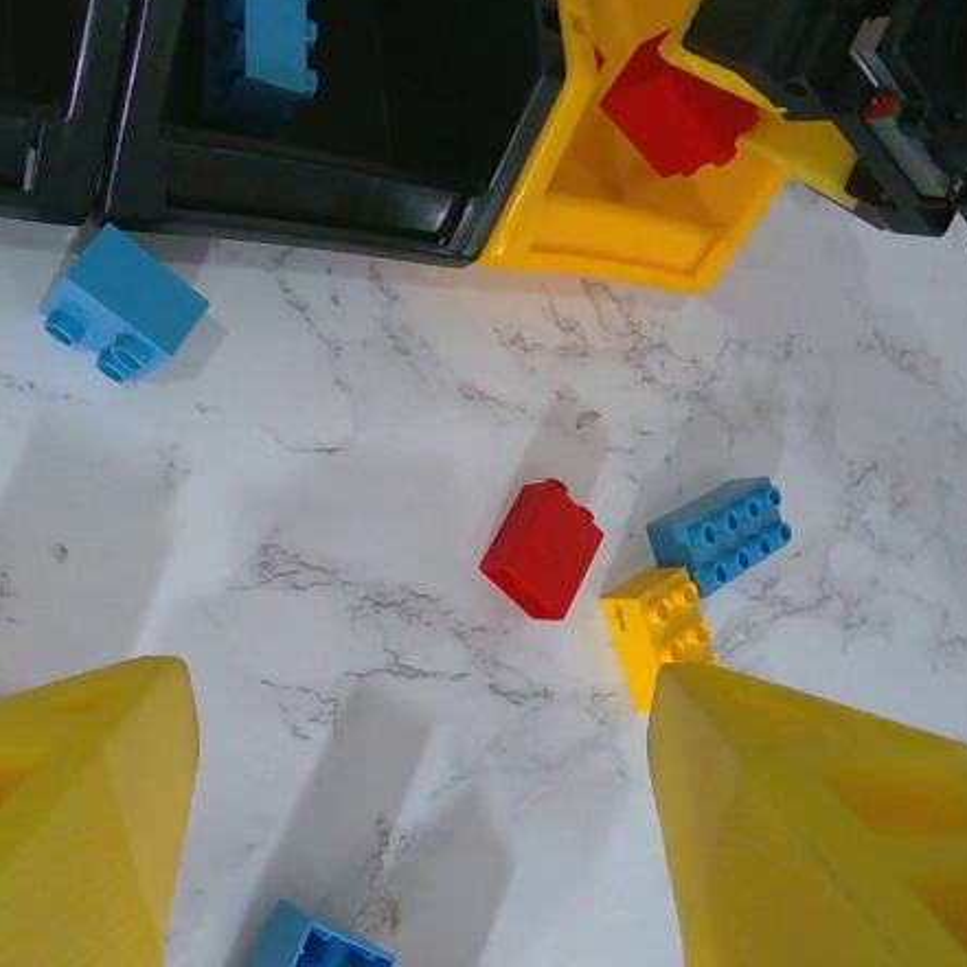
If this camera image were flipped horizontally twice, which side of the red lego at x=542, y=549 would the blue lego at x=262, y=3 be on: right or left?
Left.
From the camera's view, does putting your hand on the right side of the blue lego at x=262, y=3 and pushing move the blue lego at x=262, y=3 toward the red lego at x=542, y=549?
No.
